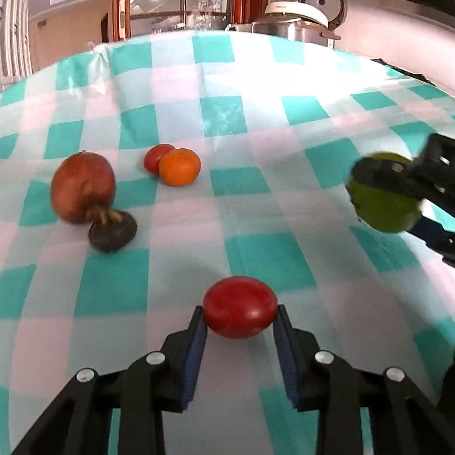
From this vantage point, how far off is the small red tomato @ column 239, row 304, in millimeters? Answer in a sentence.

Looking through the camera, the small red tomato @ column 239, row 304 is about 106 millimeters away.

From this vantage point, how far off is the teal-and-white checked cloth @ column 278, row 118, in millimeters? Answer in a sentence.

Looking through the camera, the teal-and-white checked cloth @ column 278, row 118 is about 286 millimeters away.

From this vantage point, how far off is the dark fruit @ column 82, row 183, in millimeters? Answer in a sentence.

Looking through the camera, the dark fruit @ column 82, row 183 is about 158 millimeters away.

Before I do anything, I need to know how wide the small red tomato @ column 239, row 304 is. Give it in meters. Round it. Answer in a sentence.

The physical width of the small red tomato @ column 239, row 304 comes out to 0.03 meters.

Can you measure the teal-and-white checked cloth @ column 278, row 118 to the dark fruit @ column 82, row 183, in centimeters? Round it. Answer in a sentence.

Taking depth into account, the teal-and-white checked cloth @ column 278, row 118 and the dark fruit @ column 82, row 183 are 25 centimeters apart.

